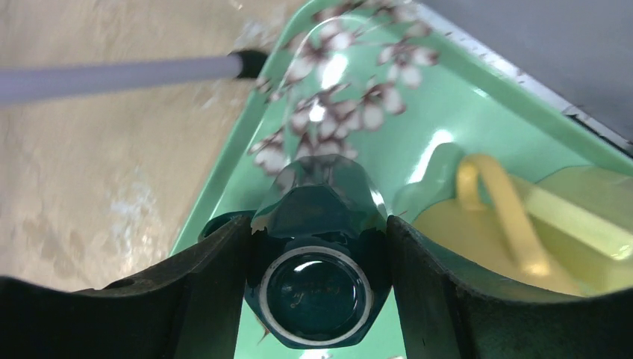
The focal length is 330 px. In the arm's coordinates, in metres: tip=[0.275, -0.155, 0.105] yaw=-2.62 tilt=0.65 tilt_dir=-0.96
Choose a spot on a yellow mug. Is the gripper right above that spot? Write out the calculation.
Yellow mug: at (489, 235)
Going straight down, the gripper lands at: (318, 241)
Offset right in the image ≈ 0.093 m
Offset up in the image ≈ -0.009 m
Image right, in the arm's axes = (cos(yaw), sin(yaw)) = (cos(-2.62), sin(-2.62)) = (-0.867, -0.498)
Image up, in the arm's axes = (-sin(yaw), cos(yaw)) = (0.498, -0.867)
Move = offset right × image right + offset up × image up = 0.093 × (-0.867, -0.498) + (-0.009) × (0.498, -0.867) = (-0.085, -0.039) m
Target = tip + move = (0.275, -0.155) + (-0.085, -0.039) = (0.190, -0.194) m
Length of the move = √((-0.085)² + (-0.039)²) = 0.094 m
Lined up (within 0.02 m)? 0.094 ≥ 0.02, so no
